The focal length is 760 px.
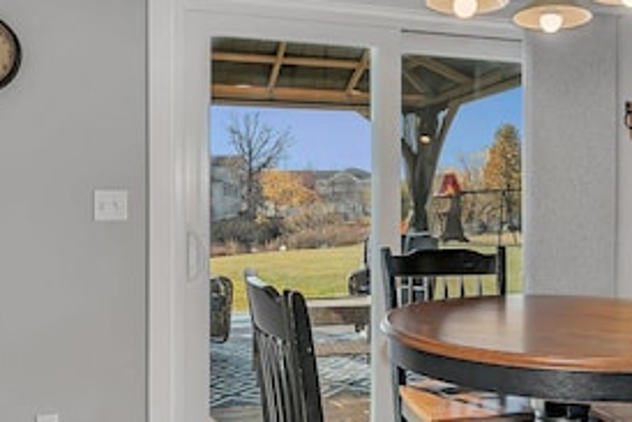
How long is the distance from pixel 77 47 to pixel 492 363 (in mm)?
2047

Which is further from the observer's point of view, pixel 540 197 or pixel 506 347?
pixel 540 197

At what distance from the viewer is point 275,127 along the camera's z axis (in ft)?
10.4

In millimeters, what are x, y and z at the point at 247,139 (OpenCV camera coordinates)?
(-268, -295, 3133)

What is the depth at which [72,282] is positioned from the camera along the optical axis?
289 cm

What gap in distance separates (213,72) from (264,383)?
1.68 metres

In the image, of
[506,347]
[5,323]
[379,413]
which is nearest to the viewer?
[506,347]

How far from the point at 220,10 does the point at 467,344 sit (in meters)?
1.97

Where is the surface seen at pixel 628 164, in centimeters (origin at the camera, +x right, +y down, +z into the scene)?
(151, -22, 351)

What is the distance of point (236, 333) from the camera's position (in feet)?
10.4

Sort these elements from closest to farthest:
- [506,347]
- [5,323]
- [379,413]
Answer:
[506,347] → [5,323] → [379,413]

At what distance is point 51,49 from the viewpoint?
2.86 meters

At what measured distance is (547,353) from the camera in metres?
1.50

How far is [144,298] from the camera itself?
2949 millimetres

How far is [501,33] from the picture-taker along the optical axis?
339 centimetres

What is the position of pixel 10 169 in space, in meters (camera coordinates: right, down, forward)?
(-1.08, -0.15, 2.83)

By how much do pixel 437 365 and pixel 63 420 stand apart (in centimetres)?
177

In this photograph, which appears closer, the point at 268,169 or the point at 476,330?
the point at 476,330

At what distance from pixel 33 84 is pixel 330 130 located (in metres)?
1.15

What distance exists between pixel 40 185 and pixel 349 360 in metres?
1.45

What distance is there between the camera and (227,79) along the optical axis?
122 inches

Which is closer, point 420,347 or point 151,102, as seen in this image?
point 420,347

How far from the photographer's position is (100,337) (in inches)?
115
